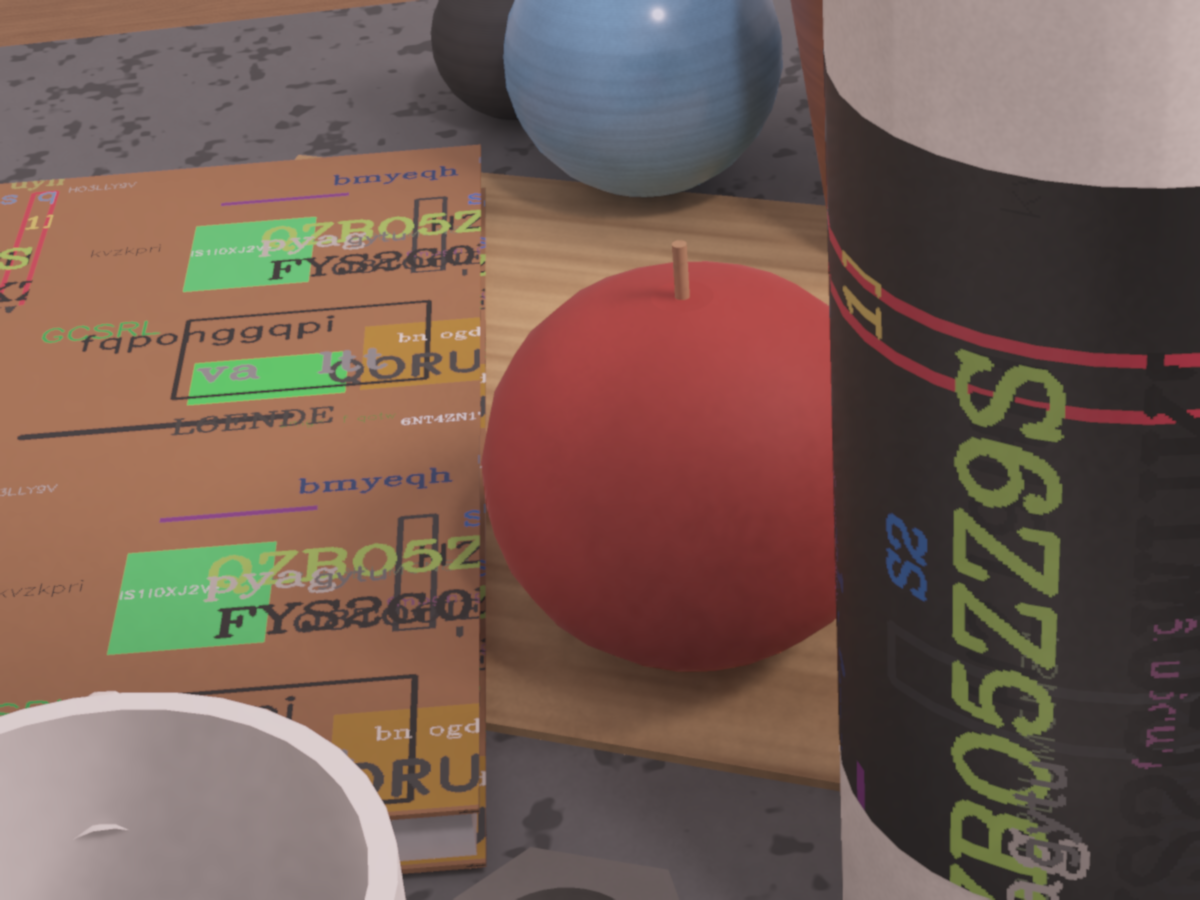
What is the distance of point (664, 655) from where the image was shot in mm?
418

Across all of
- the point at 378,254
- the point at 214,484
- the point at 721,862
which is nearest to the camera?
the point at 721,862

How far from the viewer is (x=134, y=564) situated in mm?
460

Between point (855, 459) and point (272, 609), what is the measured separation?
0.526 feet

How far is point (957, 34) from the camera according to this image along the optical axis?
10.50 inches

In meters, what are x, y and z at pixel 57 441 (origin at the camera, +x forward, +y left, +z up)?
(0.498, 0.110, 0.002)

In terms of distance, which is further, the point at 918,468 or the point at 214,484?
the point at 214,484

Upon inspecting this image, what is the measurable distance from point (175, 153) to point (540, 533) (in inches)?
10.46

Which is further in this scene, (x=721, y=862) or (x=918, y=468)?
(x=721, y=862)

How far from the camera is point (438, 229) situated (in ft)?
1.846

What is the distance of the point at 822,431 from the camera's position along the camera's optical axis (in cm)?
40.5

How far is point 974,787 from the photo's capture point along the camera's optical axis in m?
0.323

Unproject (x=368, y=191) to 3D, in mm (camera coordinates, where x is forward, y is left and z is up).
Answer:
(581, 55, 61)

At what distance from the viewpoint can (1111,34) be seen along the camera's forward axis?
0.258 meters

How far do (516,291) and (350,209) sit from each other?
1.80 inches

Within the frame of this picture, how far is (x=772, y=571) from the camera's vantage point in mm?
405

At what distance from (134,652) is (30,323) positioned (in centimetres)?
12.8

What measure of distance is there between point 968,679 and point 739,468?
0.093m

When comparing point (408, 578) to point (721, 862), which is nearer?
point (721, 862)

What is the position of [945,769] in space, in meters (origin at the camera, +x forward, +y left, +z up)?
(0.325, -0.046, -0.042)

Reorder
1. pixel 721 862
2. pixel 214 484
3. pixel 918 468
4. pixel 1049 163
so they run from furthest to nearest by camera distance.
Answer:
1. pixel 214 484
2. pixel 721 862
3. pixel 918 468
4. pixel 1049 163

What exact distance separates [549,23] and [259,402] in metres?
0.119

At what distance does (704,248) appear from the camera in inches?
22.55
